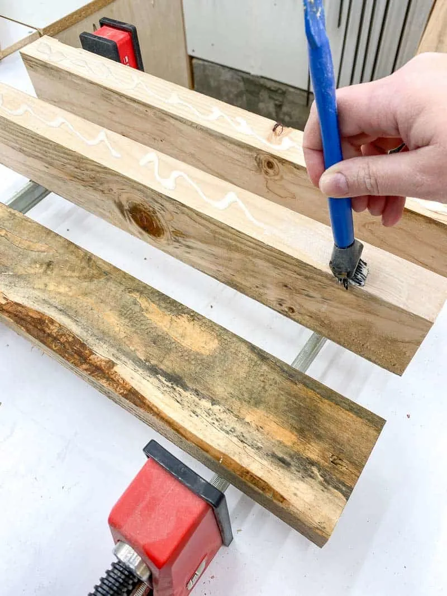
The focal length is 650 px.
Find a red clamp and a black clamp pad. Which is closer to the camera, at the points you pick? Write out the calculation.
Red clamp: pixel (114, 43), depth ≈ 63.1 cm
Black clamp pad: pixel (194, 486), depth ≈ 39.3 cm
Depths: 39.3 < 63.1
Closer to the camera: black clamp pad
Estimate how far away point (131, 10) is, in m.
0.85
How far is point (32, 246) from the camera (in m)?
0.51
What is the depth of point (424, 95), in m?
0.37
